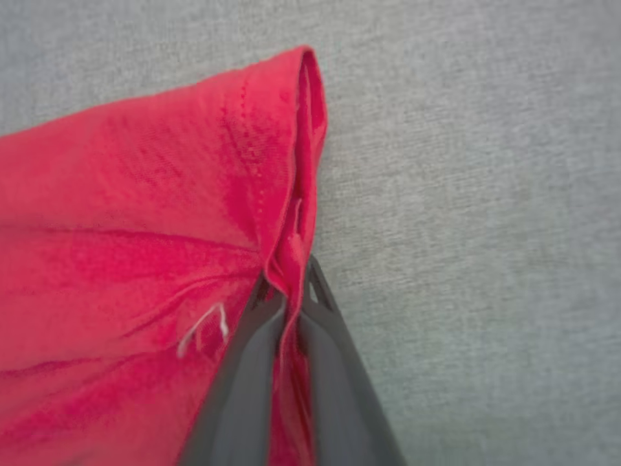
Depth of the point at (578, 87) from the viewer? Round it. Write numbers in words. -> eleven centimetres
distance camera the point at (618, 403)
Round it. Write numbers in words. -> ten centimetres
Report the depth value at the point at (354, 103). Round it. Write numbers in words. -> eleven centimetres
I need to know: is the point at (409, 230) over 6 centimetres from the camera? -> yes
